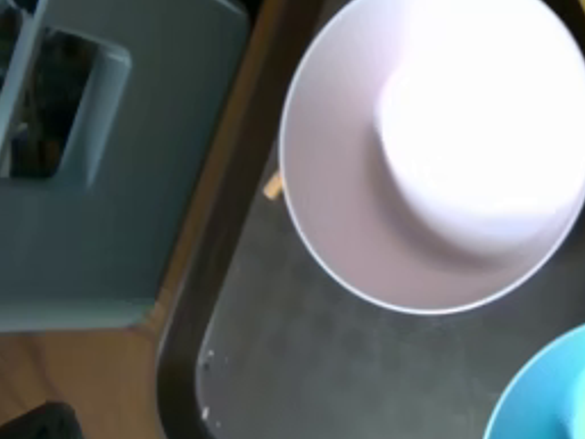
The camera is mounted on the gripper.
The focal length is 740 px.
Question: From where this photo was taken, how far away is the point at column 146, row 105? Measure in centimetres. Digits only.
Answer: 33.2

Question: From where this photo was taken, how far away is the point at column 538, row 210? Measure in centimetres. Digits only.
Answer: 26.9

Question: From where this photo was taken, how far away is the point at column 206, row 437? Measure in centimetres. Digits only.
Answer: 36.0

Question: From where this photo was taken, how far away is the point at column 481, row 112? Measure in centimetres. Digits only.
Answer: 28.4

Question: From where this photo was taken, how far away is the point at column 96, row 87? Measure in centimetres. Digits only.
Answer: 32.1

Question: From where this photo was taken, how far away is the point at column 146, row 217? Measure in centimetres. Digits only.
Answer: 35.9

